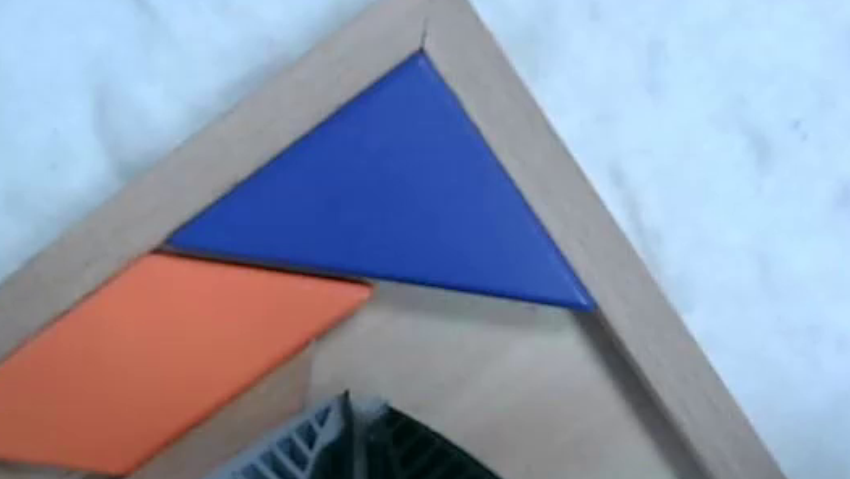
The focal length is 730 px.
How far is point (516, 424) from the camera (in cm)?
11.7
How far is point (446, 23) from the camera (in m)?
0.102
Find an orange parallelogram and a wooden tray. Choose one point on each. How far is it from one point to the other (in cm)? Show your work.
Orange parallelogram: pixel (178, 334), depth ~ 10.8 cm
Wooden tray: pixel (603, 411), depth ~ 11.7 cm
Difference in the image plane ~ 6.7 cm
Depth difference = 11.7 - 10.8 = 0.9 cm
Straight-line distance = sqrt(difference in the image plane**2 + depth difference**2) = sqrt(6.7**2 + 0.9**2) = 6.8 cm
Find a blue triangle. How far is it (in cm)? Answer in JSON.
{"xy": [395, 191], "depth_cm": 10.4}
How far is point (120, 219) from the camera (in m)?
0.105
